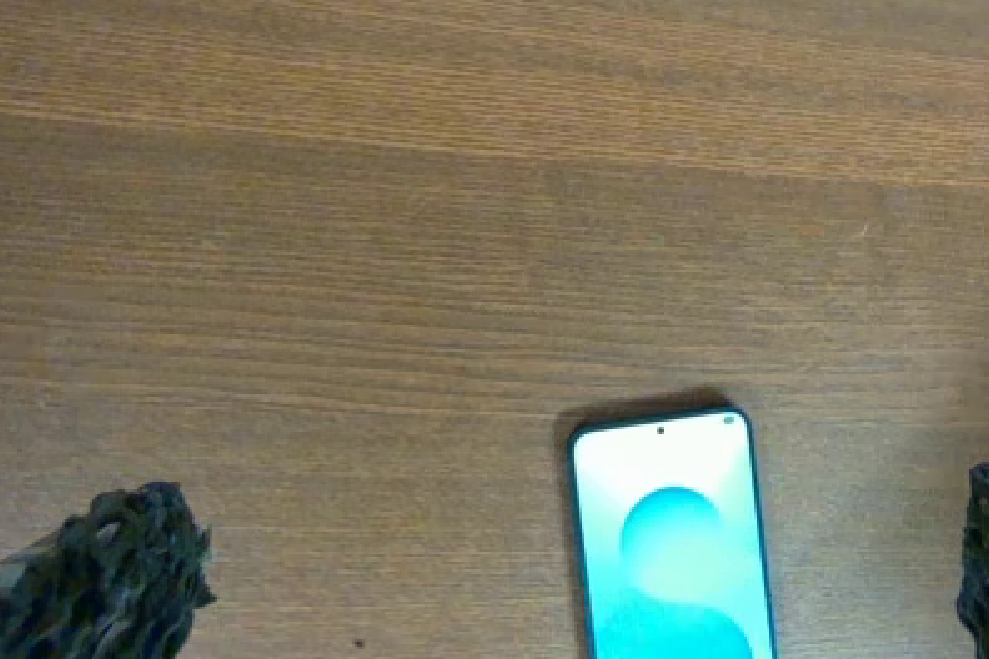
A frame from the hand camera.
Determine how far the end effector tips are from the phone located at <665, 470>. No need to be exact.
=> Something like 10 in.
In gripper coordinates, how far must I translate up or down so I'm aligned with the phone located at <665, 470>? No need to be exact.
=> Shift 6 in down.
